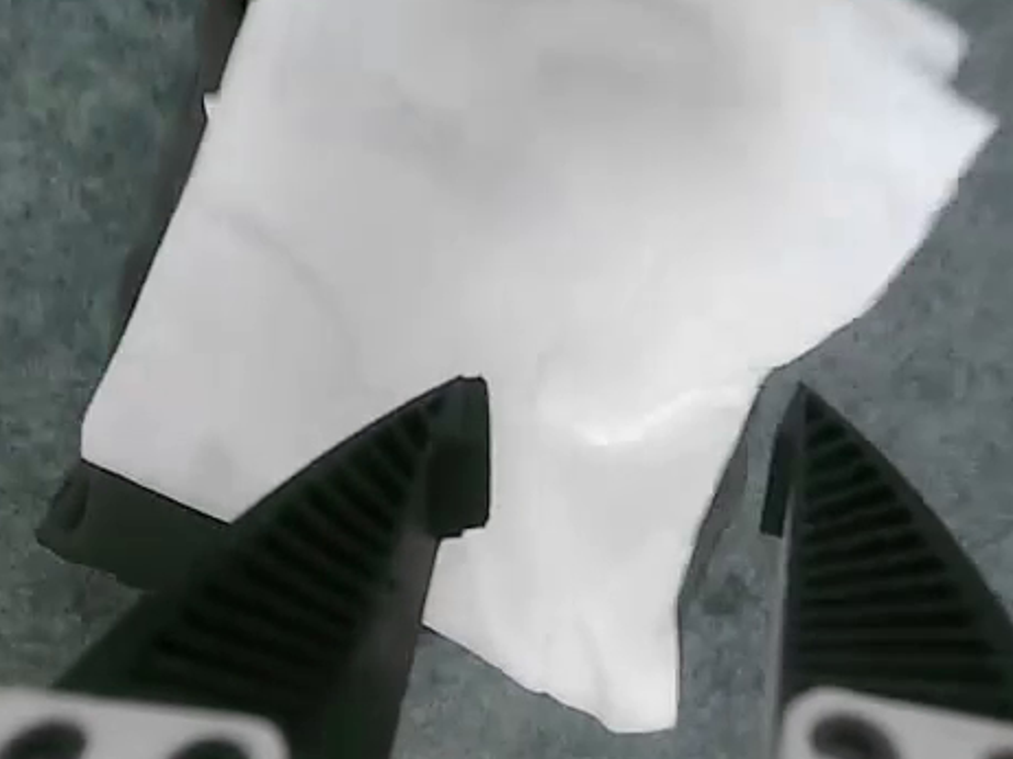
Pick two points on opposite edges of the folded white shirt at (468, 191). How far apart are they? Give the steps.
Physical span ≈ 12.9 cm
Endpoints: (230, 63), (784, 361)
Apparent span = sqrt((784 - 230)^2 + (361 - 63)^2) = 629 px
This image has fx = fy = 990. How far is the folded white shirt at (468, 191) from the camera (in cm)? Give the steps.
Distance from the camera = focal length * physical span / apparent span = 990 * 12.9 / 629 = 20.3 cm
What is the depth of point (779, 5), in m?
0.204
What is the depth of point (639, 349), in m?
0.205
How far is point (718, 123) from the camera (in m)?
0.206
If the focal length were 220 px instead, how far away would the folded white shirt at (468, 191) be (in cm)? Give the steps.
Distance from the camera = focal length * physical span / apparent span = 220 * 12.9 / 629 = 4.5 cm
